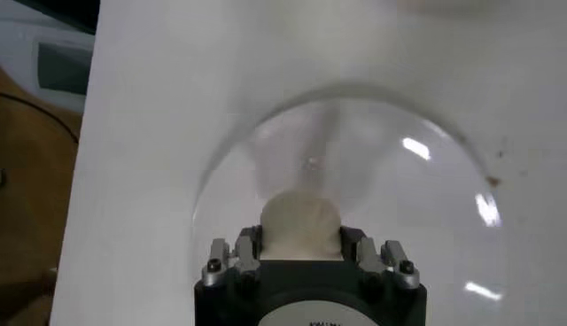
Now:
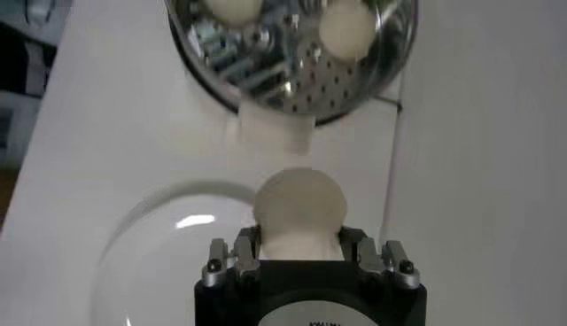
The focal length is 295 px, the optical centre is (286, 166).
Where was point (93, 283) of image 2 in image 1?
[195, 225]
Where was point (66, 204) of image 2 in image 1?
[151, 117]
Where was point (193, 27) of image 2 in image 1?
out of view
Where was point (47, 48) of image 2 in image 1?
out of view
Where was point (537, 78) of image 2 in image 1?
out of view
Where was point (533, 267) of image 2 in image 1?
out of view
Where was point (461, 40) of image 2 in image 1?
out of view
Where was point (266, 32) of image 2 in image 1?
out of view
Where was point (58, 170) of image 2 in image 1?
[138, 69]
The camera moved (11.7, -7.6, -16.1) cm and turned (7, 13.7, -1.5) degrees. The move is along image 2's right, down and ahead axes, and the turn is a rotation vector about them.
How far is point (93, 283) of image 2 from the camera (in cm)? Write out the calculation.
Match in image 1: (195, 225)
Lens distortion: small
Without the rotation = (195, 225) rotated by (-7, -13.7, 1.5) degrees = (102, 269)
Parallax in y = 269 − 283 = -14 px
Pixels from centre = 269 − 166 = 103 px
Depth = (focal length × move down − pixels from centre × move ahead) / parallax = (295 × (-7.6) − 103 × (-16.1)) / (-14) = (-2242 − (-1658.3)) / (-14) = -583.7 / (-14) = 41.7 cm
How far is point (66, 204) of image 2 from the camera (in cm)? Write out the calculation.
Match in image 1: (151, 117)
Lens distortion: small
Without the rotation = (151, 117) rotated by (-7, -13.7, 1.5) degrees = (57, 144)
Parallax in y = 144 − 204 = -60 px
Pixels from centre = 144 − 166 = -22 px
Depth = (focal length × move down − pixels from centre × move ahead) / parallax = (295 × (-7.6) − (-22) × (-16.1)) / (-60) = (-2242 − 354.2) / (-60) = -2596.2 / (-60) = 43.3 cm
